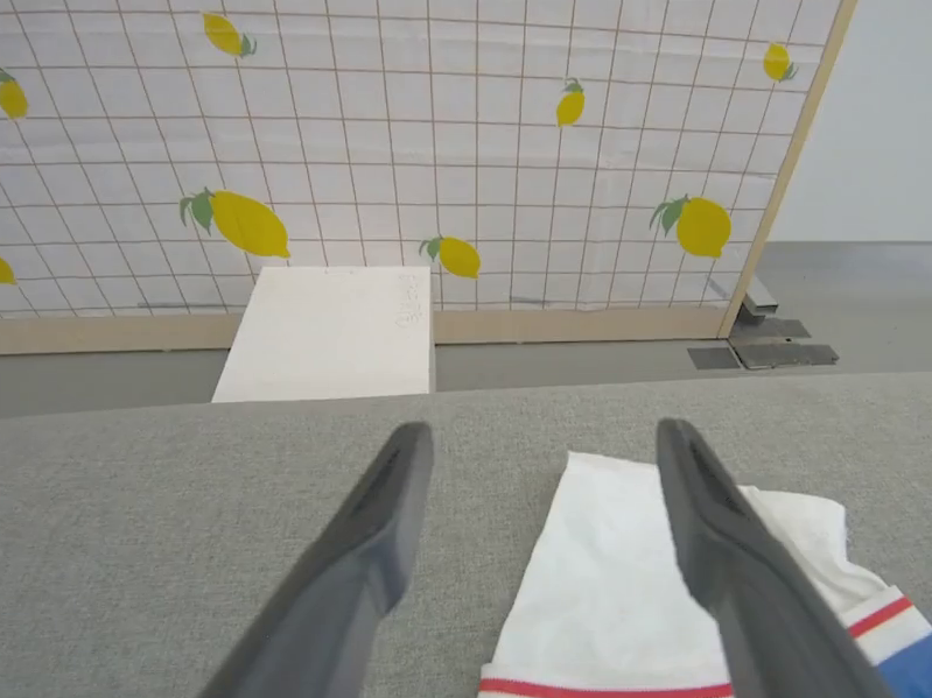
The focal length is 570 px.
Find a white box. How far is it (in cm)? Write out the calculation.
Position in the image: (327, 338)
Opposite edges: (236, 334), (432, 329)
Apparent span = √((432 − 236)² + (334 − 329)²) = 196 px
Actual span ≈ 23.0 cm
Depth = focal length × actual span / apparent span = 570 × 23.0 / 196 = 66.9 cm
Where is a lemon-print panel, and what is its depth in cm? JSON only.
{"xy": [267, 153], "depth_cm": 64.8}
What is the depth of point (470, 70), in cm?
61.2
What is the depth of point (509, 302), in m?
0.836
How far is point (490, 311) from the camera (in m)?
0.845
